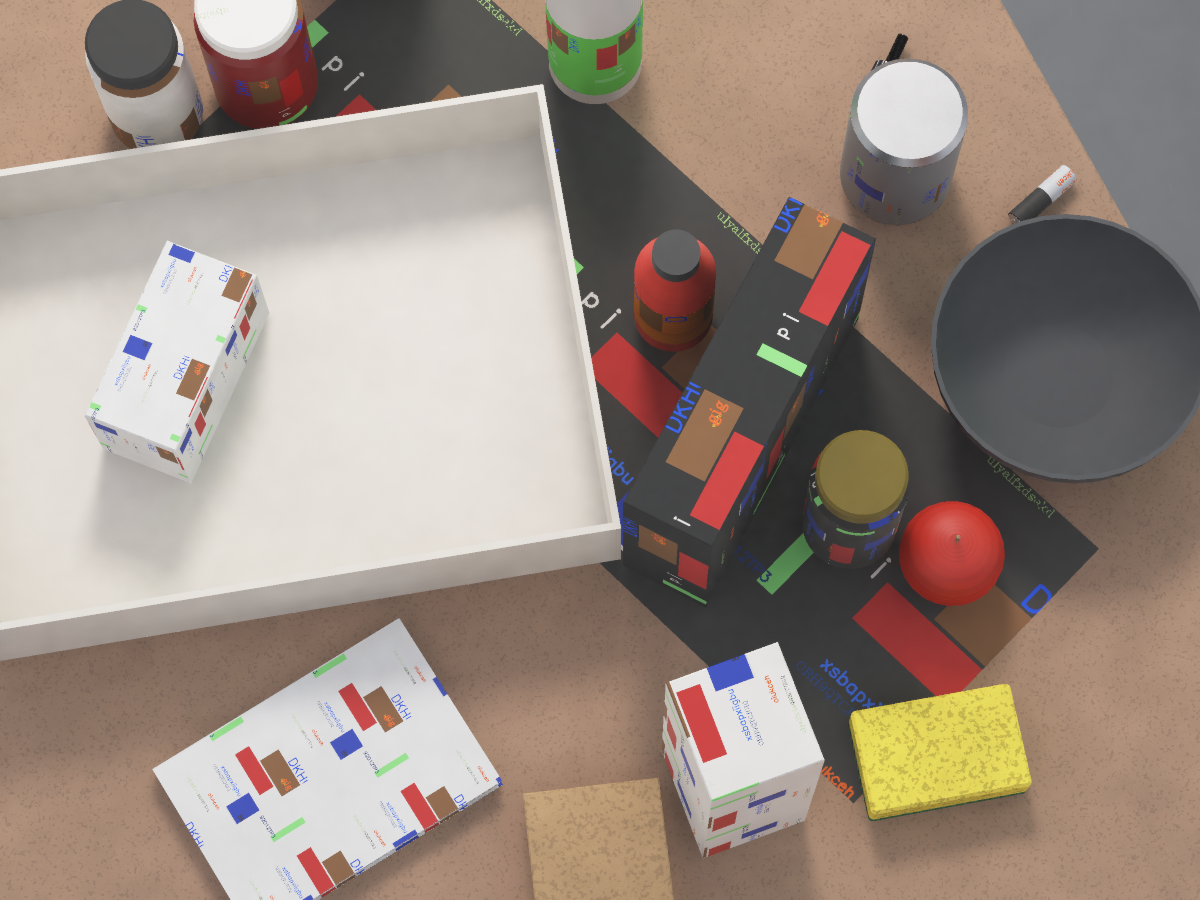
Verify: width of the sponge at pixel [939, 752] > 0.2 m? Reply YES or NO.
NO.
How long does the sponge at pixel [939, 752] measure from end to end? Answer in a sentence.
Based on the photo, the length of the sponge at pixel [939, 752] is estimated at 0.10 m.
